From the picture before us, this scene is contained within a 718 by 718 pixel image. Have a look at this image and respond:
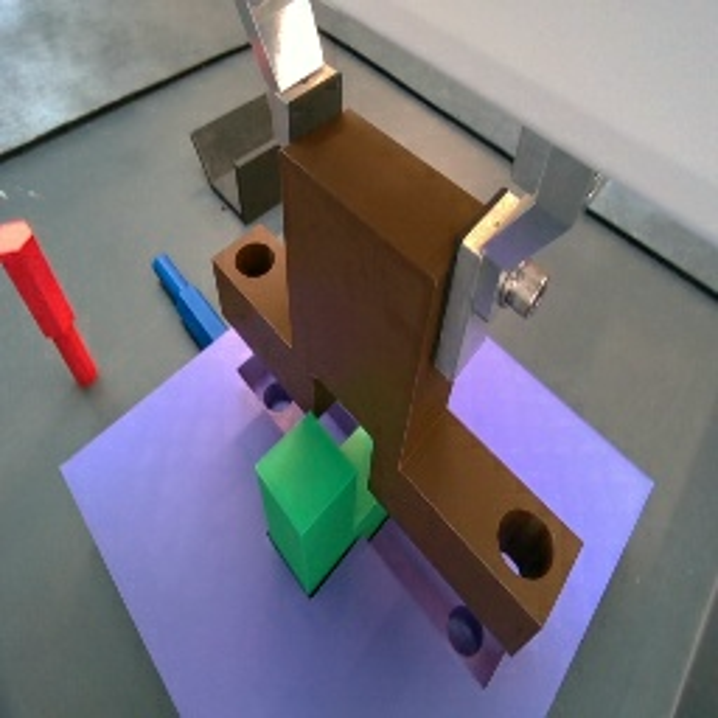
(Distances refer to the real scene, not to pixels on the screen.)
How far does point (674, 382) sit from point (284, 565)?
0.320m

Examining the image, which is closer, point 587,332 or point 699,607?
point 699,607

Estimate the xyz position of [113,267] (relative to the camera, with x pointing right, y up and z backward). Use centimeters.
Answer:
(-20.9, 6.2, -38.4)

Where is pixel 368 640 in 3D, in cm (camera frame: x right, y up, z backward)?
(0.8, -9.5, -19.8)

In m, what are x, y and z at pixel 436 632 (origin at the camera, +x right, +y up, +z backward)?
(0.039, -0.093, -0.201)

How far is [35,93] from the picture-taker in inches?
18.16

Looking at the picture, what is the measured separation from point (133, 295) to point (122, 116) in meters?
0.232

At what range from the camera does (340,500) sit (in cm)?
17.7

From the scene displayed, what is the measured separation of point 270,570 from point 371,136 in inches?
6.08

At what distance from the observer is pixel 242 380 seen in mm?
264

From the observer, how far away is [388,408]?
0.155 meters

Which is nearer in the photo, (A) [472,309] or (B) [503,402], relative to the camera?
(A) [472,309]

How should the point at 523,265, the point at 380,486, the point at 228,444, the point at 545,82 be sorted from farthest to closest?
the point at 228,444, the point at 380,486, the point at 523,265, the point at 545,82

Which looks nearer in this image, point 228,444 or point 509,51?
point 509,51

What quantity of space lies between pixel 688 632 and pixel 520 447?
131mm

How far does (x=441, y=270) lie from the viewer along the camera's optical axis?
11.4cm

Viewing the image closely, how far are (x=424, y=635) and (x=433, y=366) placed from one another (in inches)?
4.29

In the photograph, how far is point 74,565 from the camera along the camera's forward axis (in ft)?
0.858

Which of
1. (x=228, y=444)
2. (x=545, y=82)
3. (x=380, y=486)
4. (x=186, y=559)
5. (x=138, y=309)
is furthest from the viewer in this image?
(x=138, y=309)

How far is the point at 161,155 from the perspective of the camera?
467mm

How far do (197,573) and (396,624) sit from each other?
0.096 m

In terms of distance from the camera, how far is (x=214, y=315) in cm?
33.3

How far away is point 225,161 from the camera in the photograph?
1.450 ft
